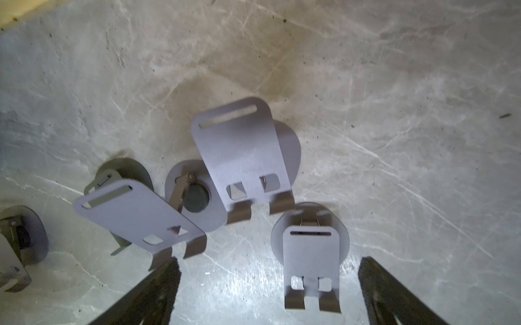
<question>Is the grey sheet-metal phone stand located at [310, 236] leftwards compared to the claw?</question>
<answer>No</answer>
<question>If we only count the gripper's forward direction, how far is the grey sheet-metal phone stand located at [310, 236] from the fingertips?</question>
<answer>Something like 80 millimeters.</answer>
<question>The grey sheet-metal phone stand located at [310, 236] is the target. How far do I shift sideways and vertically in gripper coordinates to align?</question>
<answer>Move 46 millimeters to the right and 64 millimeters down.</answer>
